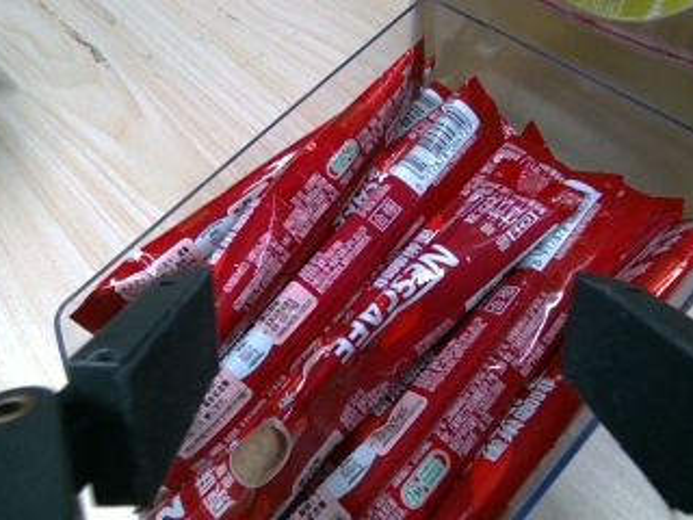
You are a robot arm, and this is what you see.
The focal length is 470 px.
How far does the surface at (76, 406) sit from the surface at (193, 380) in mm?

They're about 23 mm apart.

How far does the surface at (546, 274) sit from the surface at (317, 200) in mm?

They're about 65 mm apart.

How far does the surface at (492, 388) sit from the surface at (564, 53) in mm?

They're about 99 mm apart.

Which of the surface at (492, 388) and the surface at (564, 53) is at the front, depth-wise?

That's the surface at (492, 388).

Is it the case that the surface at (193, 380) is closer to the camera than the surface at (317, 200)?

Yes

What depth does the camera see the surface at (546, 274) at in mm?

It's about 120 mm away.

